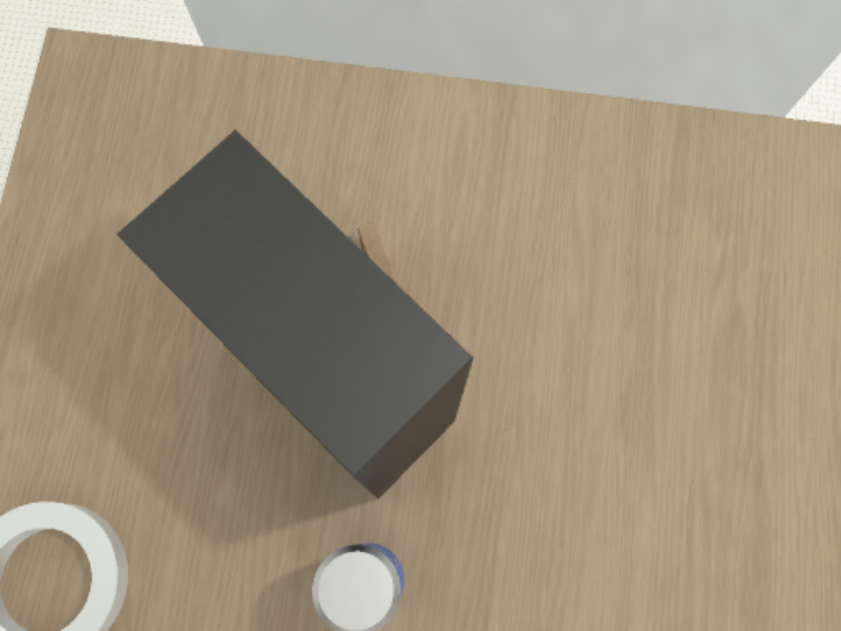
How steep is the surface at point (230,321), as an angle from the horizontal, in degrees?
About 0 degrees

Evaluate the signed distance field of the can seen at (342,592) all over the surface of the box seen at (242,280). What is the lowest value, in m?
About 0.032 m

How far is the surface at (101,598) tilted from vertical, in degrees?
About 90 degrees

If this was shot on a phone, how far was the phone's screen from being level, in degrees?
About 14 degrees

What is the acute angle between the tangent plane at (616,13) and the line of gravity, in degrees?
About 0 degrees

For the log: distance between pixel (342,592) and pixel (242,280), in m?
About 0.203 m

